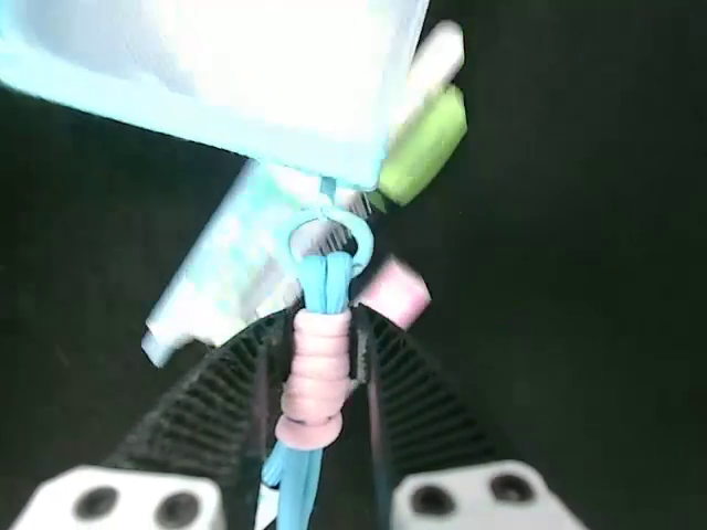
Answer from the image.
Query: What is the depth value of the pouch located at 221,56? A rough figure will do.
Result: 172 mm
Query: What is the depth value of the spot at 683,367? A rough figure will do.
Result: 212 mm
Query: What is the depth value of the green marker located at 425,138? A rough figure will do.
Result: 179 mm
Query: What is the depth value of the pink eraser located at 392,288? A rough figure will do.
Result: 189 mm
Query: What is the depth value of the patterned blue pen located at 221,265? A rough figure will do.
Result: 180 mm
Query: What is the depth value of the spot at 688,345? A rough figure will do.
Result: 209 mm
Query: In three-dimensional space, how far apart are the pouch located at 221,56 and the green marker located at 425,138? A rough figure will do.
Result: 76 mm
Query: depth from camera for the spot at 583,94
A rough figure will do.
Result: 185 mm
